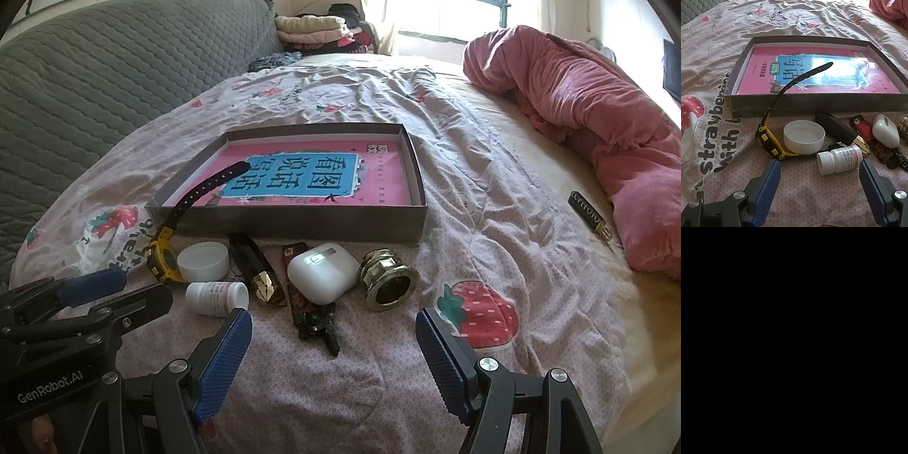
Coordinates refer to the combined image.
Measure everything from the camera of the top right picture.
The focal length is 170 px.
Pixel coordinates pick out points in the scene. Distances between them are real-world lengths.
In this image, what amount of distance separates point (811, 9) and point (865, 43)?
43.6 cm

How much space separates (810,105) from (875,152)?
4.29 inches

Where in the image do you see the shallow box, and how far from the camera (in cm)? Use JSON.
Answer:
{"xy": [822, 104], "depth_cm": 21.9}

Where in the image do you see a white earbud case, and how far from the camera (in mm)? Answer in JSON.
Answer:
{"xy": [885, 130], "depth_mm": 186}

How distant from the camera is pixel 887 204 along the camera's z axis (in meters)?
0.061

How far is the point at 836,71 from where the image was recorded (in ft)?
0.997

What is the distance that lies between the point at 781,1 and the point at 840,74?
0.708 m

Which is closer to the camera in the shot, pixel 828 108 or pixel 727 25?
pixel 828 108

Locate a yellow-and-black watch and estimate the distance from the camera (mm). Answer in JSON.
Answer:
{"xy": [770, 140], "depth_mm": 166}

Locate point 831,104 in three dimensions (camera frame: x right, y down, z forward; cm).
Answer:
(5.1, -1.2, 22.1)

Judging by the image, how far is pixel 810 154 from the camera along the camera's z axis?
0.190m

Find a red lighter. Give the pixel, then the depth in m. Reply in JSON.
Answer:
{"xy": [864, 127], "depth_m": 0.215}

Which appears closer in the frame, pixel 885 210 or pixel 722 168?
pixel 885 210

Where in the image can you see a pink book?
(818, 77)

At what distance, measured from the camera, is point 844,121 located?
8.98 inches

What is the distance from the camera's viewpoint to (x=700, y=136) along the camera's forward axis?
185 millimetres

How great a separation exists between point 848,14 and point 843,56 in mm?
509

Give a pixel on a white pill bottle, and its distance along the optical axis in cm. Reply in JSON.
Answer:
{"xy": [839, 159], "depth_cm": 16.1}

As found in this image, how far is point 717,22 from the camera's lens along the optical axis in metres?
0.531

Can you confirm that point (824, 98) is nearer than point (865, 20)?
Yes

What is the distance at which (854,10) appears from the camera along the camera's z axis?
2.110 ft

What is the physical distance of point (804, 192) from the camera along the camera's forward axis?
0.517ft

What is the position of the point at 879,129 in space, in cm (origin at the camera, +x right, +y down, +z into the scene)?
(10.7, 2.1, 18.8)
